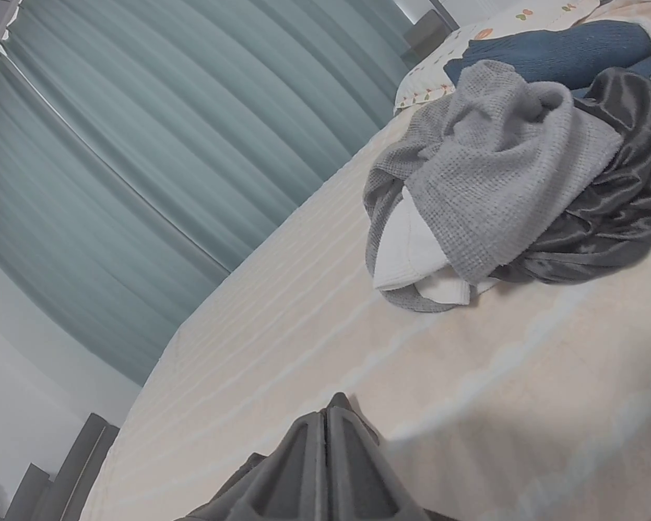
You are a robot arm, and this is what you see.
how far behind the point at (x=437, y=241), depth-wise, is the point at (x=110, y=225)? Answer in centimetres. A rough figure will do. Estimated 127cm.
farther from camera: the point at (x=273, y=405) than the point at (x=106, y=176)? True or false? False.
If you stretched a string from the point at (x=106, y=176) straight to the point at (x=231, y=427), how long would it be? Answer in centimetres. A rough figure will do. They're about 170cm apart.
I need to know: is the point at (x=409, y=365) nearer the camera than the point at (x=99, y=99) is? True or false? True.
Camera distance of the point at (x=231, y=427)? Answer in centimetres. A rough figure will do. About 32cm.
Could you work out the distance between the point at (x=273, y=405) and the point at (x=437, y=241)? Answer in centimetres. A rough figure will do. My estimate is 25cm.
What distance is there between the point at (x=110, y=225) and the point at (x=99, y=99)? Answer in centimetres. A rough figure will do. Straight line: 77cm.
